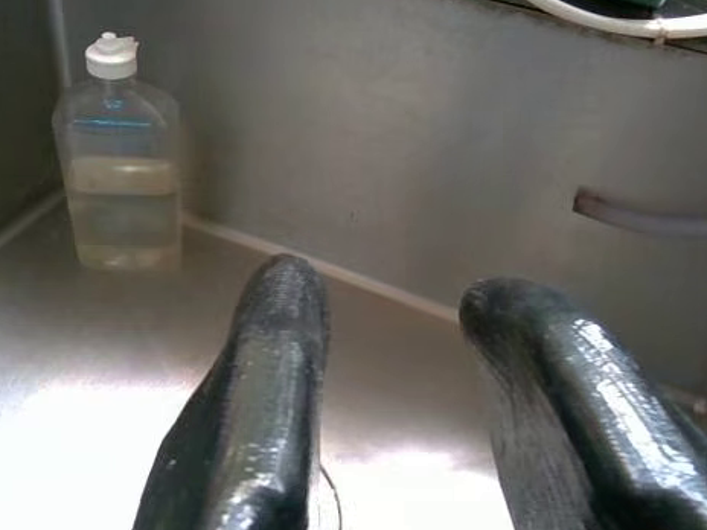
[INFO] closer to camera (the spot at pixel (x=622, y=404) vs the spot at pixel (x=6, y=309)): The spot at pixel (x=622, y=404).
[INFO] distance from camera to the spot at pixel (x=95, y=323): 416 mm.
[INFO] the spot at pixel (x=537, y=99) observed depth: 362 mm.
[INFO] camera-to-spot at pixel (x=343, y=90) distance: 395 mm.
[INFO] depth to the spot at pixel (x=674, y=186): 366 mm.
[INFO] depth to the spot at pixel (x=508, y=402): 82 mm.
